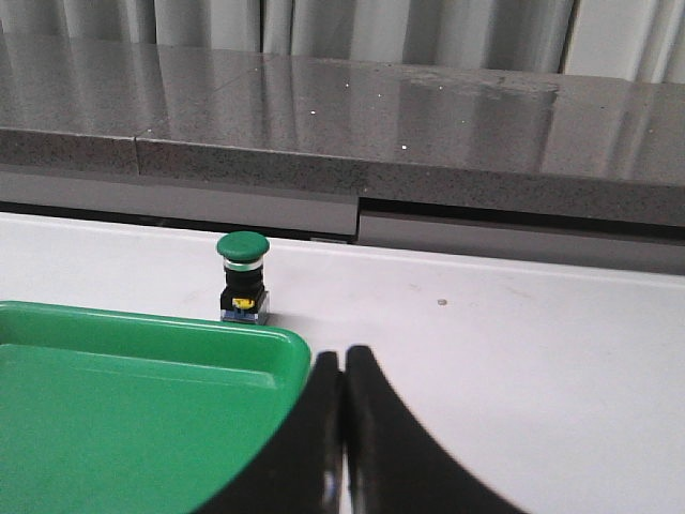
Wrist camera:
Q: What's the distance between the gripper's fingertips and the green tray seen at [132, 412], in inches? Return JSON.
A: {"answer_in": 10.5}
